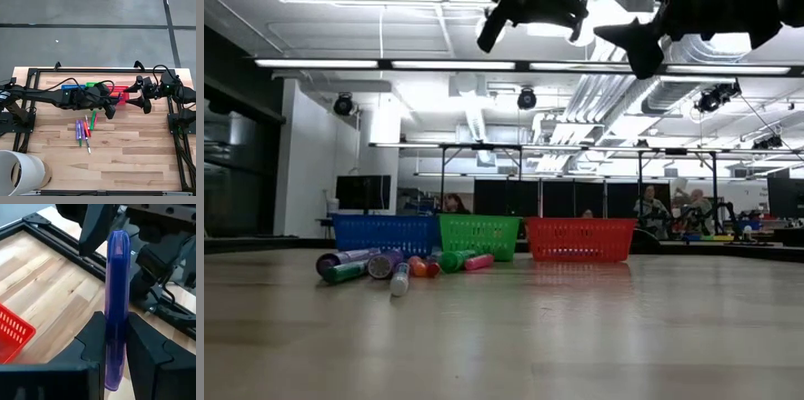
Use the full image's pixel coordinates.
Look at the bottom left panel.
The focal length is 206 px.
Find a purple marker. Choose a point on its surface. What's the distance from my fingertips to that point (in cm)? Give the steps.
Where the fingertips would meet: pixel (118, 323), depth ≈ 11.0 cm
Purple marker: pixel (117, 299), depth ≈ 9.3 cm
Forward = object depth − fingertip depth = 9.3 − 11.0 = -1.7 cm
Right of the fingertips ≈ -0.2 cm
Down from the fingertips ≈ -1.4 cm
Distance = √(forward² + right² + down²) = √((-1.7)² + (-0.2)² + (-1.4)²) = 2.2 cm
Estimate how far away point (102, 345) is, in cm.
7.1
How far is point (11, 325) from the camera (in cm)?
34.7
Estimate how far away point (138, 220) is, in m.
0.183
